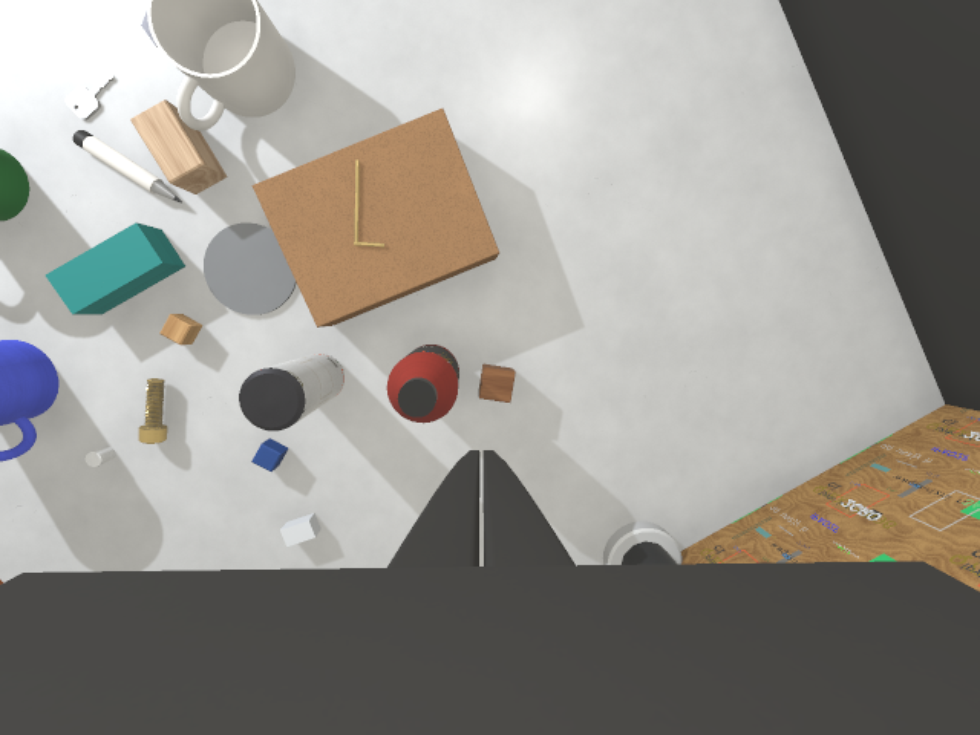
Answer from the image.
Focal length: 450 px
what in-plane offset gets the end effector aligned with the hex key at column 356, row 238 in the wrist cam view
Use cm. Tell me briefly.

11.8 centimeters to the left and 12.6 centimeters up.

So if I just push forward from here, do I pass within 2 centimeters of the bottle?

no

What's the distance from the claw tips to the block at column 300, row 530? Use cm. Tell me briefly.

I estimate 43.5 centimeters.

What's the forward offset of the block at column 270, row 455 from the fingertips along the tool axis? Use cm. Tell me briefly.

About 33.3 centimeters.

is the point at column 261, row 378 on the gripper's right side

no

